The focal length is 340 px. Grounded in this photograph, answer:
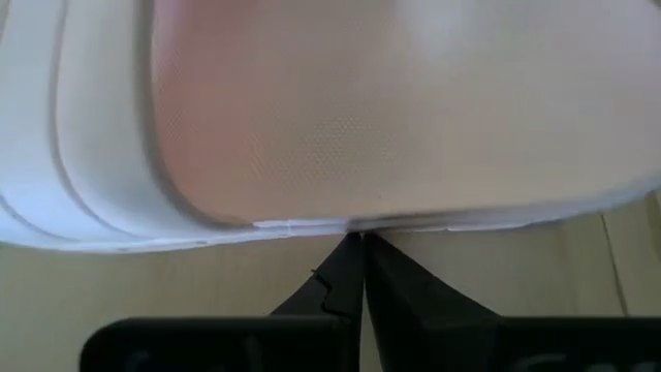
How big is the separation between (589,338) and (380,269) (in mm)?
48

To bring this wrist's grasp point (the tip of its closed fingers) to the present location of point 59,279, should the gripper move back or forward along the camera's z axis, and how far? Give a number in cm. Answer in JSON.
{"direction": "forward", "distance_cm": 4.3}

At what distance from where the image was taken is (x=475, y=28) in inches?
5.29

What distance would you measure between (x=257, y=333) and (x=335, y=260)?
1.92 inches

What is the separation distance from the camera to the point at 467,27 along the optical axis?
135 millimetres

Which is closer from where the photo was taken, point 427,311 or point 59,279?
point 427,311

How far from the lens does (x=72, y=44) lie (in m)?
0.084

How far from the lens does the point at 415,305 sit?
6.2 cm

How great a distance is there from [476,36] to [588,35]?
0.040 metres

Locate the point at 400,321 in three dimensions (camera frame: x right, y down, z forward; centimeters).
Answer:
(1.3, 2.6, 6.7)

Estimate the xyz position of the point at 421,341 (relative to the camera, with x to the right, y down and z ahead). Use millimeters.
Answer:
(15, 25, 56)

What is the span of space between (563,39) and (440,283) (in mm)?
117

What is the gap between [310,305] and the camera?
0.061 meters

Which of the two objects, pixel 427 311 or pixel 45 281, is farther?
pixel 45 281

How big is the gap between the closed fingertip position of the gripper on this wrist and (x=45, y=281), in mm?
150

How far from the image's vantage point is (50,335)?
145 mm

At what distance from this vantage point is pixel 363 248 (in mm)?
93

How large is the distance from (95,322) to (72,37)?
0.403 ft

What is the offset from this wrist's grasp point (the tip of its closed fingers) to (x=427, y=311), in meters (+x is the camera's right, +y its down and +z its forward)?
(0.006, 0.003, -0.051)

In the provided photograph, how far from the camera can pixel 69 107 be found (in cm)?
8.5

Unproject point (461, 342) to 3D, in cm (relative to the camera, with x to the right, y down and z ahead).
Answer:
(1.6, 2.0, 4.3)

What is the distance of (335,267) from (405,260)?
0.018 meters

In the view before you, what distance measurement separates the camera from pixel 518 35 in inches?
5.19
